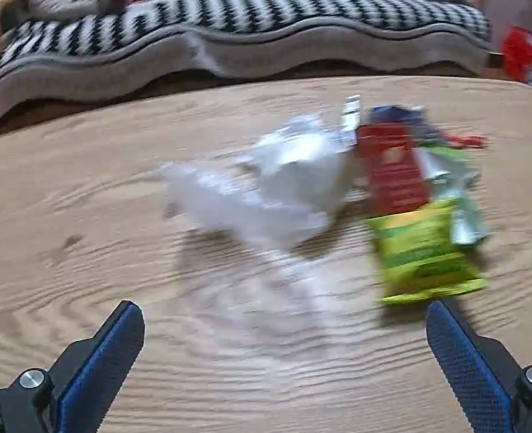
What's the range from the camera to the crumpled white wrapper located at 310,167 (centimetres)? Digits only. 27.7
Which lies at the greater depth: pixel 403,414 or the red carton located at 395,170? red carton located at 395,170
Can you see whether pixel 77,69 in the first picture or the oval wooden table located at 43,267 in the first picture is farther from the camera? pixel 77,69 in the first picture
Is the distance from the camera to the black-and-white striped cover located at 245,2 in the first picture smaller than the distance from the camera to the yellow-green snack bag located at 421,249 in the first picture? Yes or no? no
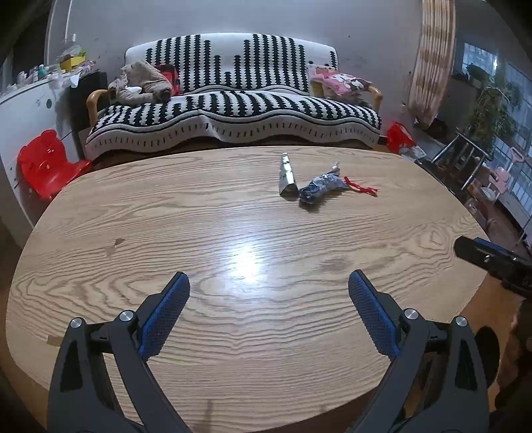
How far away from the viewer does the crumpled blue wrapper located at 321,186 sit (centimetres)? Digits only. 34.6
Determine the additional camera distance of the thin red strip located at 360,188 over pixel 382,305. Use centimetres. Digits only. 31.8
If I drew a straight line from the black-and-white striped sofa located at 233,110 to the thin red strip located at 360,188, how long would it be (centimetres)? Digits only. 68.8
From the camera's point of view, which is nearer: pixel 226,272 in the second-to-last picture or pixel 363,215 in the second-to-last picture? pixel 226,272 in the second-to-last picture
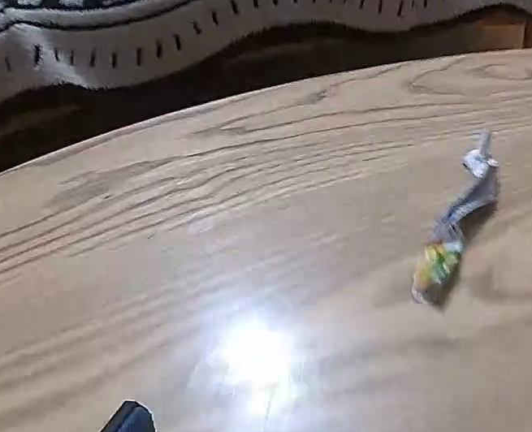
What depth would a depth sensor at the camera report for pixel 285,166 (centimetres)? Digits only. 27.1
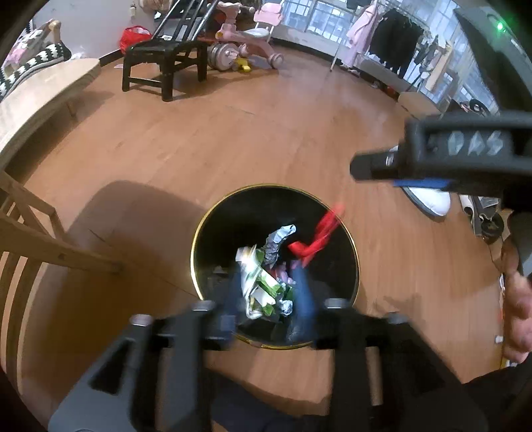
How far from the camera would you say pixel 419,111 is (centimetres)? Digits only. 140.6
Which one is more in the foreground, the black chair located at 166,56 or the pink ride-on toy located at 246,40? black chair
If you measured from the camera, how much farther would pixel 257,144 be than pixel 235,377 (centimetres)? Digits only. 41.4
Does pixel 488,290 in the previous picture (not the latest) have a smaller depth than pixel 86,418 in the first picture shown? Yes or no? no
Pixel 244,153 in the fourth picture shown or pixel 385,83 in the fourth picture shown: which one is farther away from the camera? pixel 385,83 in the fourth picture shown
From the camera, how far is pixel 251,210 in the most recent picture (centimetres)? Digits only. 34.5
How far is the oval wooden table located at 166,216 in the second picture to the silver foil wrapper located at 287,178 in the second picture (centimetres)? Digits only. 21.5
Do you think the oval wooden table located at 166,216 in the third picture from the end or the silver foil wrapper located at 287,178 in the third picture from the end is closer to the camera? oval wooden table
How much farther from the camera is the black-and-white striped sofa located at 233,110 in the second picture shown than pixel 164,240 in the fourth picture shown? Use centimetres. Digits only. 33.8
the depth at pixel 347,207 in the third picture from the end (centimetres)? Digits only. 35.2
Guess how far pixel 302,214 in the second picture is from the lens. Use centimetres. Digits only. 32.7
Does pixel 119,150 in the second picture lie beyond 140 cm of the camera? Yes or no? no
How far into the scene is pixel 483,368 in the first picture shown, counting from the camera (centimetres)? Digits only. 7.4
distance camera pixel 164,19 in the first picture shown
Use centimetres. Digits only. 82.9
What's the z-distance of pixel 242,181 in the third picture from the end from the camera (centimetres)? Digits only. 38.7
